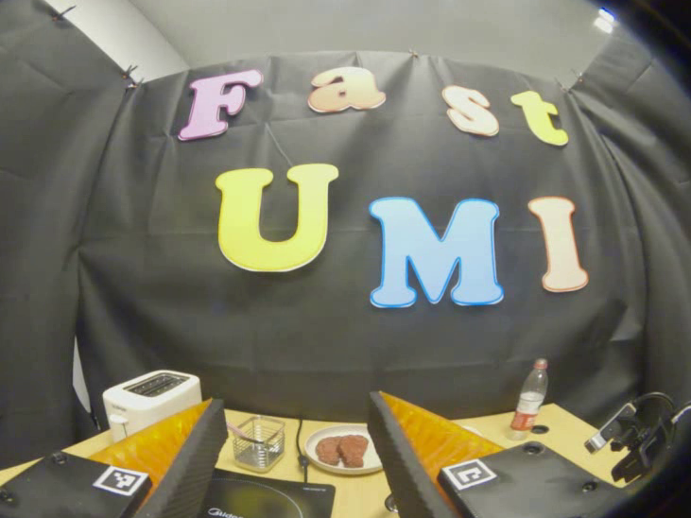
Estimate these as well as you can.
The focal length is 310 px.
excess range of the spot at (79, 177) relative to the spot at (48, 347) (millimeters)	194
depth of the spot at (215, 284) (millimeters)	775
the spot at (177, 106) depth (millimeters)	891
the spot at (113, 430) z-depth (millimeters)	353
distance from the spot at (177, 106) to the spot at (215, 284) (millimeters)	811
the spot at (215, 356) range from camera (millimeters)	742
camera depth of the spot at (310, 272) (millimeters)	782
